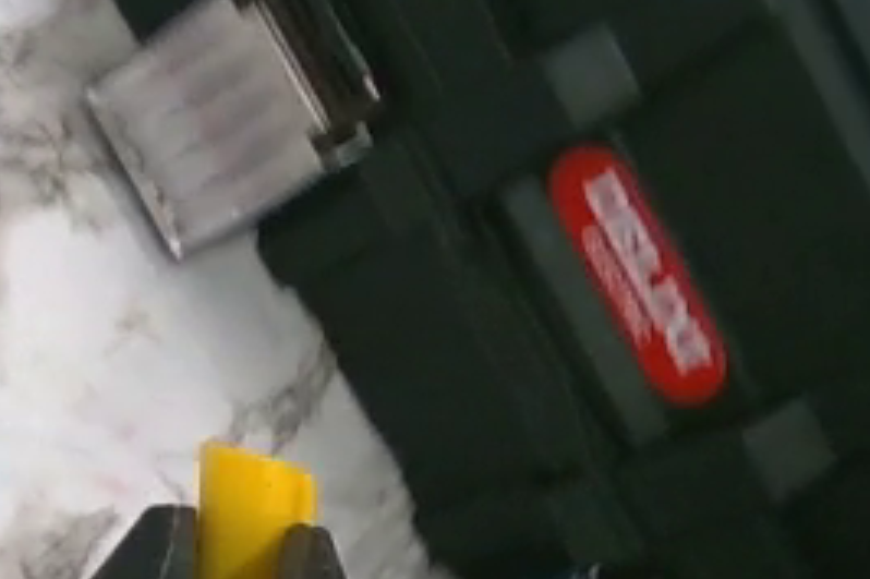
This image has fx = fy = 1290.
To fit around the red label located at (603, 204), the fingers should spread 0.024m.
The straight-line distance between the yellow cap located at (253, 498) and the red label located at (603, 204) is 0.258m.
A ruler laid along the red label located at (603, 204) would read about 0.082m.
The z-distance from the camera to the yellow cap located at (253, 498) is 0.141m.
Along the camera's viewing axis, the red label located at (603, 204) is 0.371m out.
